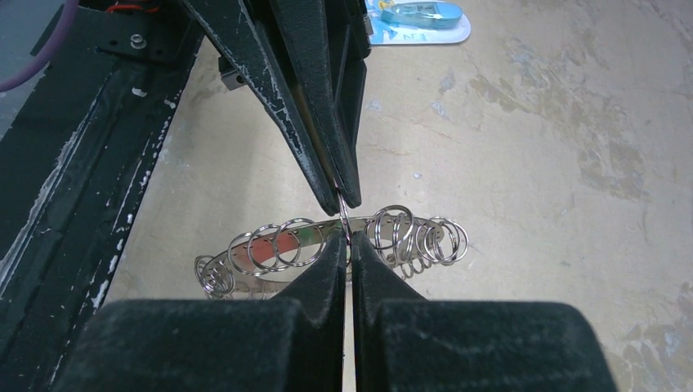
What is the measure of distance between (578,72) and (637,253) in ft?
0.753

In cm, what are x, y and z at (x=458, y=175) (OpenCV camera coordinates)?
(10.1, -2.5, 33.9)

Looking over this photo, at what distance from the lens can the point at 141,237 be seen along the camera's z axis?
0.876ft

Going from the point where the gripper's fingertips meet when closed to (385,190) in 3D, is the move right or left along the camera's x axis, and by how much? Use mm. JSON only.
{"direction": "right", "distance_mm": 30}

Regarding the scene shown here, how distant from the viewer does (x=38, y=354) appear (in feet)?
0.735

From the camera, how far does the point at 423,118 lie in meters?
0.361

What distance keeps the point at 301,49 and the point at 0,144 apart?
291 millimetres

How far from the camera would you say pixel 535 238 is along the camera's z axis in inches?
12.84

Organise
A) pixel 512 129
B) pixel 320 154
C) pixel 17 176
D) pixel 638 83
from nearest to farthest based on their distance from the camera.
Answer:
pixel 320 154, pixel 17 176, pixel 512 129, pixel 638 83

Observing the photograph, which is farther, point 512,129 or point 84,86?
point 512,129

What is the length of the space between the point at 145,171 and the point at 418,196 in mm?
231

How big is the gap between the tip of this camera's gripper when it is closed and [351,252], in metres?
0.031

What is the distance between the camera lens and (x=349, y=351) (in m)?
0.072

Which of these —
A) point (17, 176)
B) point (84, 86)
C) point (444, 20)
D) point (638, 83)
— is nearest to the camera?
point (17, 176)

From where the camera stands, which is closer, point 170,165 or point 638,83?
point 170,165

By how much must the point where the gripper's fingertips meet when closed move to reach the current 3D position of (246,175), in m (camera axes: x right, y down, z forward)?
(-0.089, -0.037, 0.152)

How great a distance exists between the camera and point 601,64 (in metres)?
0.446

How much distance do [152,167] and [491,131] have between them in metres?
0.322

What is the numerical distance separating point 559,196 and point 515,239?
7.5 centimetres

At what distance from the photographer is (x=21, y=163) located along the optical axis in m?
0.265

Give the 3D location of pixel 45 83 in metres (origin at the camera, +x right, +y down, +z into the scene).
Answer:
(-0.258, -0.099, 0.294)

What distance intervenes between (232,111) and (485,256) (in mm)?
262

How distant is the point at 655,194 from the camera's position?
14.69 inches

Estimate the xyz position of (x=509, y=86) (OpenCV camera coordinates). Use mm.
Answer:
(177, -130, 400)

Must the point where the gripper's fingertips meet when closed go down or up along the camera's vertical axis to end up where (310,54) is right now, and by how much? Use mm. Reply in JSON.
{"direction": "up", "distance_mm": 66}

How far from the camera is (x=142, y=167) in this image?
28.6cm

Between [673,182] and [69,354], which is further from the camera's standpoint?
[673,182]
